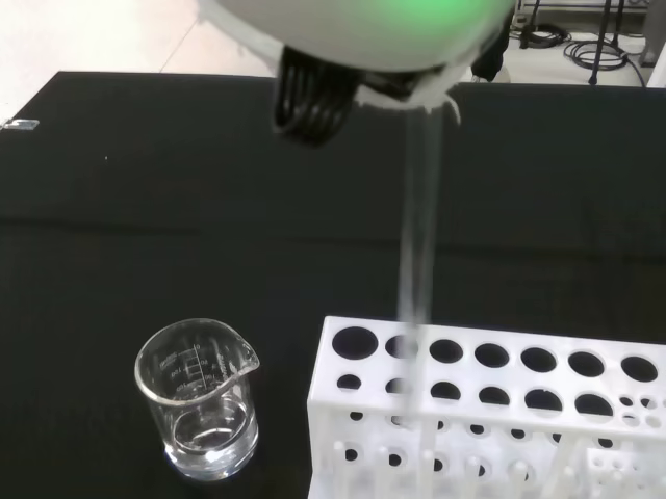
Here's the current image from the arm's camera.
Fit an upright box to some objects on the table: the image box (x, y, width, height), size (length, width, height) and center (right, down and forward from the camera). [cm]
1. clear glass beaker: [134, 319, 125, 162], [6.7, 6.7, 9.8], [-8.8, 10.5, 43.0] cm

